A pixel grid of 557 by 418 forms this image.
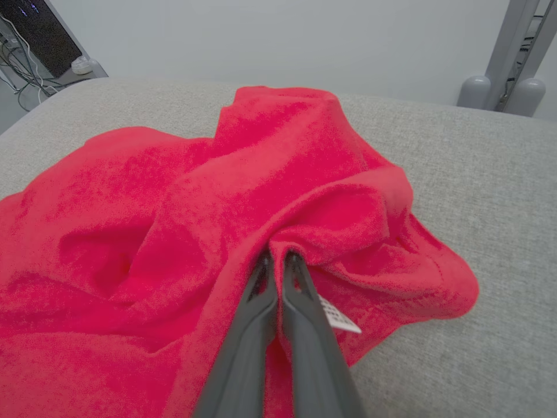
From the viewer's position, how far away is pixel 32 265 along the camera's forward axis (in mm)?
149

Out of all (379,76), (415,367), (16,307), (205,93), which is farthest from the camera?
(379,76)

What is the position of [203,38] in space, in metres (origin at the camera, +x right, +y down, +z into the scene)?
(-0.152, -0.346, 0.571)

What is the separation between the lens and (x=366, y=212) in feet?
0.39

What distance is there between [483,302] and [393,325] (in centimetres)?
4.6

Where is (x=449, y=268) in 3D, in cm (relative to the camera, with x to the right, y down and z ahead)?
(8.0, 2.8, 13.4)

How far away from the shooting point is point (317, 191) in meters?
0.12

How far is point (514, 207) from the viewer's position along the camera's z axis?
0.545ft

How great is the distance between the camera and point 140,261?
14.9cm

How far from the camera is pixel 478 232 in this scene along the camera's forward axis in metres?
0.16

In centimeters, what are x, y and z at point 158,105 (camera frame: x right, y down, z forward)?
(-14.3, -12.3, 33.5)

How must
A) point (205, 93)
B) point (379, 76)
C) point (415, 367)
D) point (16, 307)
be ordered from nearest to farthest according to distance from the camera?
1. point (415, 367)
2. point (16, 307)
3. point (205, 93)
4. point (379, 76)

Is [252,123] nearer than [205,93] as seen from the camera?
Yes

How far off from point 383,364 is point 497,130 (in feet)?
0.67

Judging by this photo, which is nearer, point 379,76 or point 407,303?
point 407,303

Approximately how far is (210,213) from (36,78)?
1527 millimetres

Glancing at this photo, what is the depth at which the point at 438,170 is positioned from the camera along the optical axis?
0.637ft

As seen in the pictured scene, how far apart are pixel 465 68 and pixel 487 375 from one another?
0.45 m

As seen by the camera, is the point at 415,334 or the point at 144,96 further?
the point at 144,96

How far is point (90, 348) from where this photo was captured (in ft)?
0.44

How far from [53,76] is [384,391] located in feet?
5.31

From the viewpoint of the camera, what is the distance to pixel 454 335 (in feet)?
0.42

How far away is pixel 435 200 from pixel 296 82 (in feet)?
1.49
